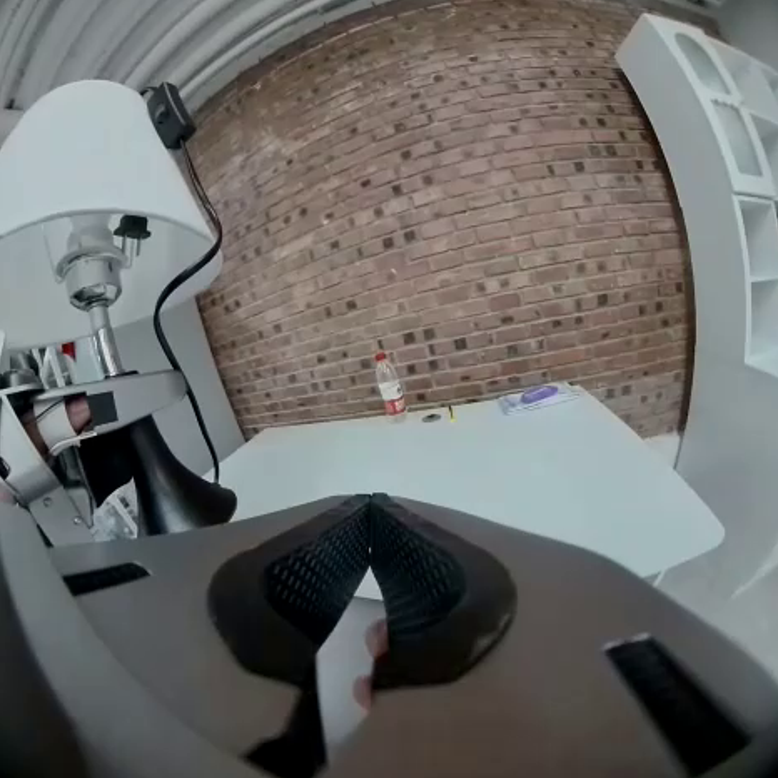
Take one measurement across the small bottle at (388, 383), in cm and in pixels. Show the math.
Physical size ≈ 20.3 cm
Opposite edges: (378, 351), (398, 415)
Apparent size = √((398 − 378)² + (415 − 351)²) = 67 px
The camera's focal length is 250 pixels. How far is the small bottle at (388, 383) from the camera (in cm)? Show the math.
Depth = focal length × physical size / apparent size = 250 × 20.3 / 67 = 75.7 cm
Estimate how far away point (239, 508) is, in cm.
54.1
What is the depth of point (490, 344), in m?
0.836
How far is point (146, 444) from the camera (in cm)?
14.7
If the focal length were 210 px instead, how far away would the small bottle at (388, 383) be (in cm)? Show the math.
Depth = focal length × physical size / apparent size = 210 × 20.3 / 67 = 63.6 cm
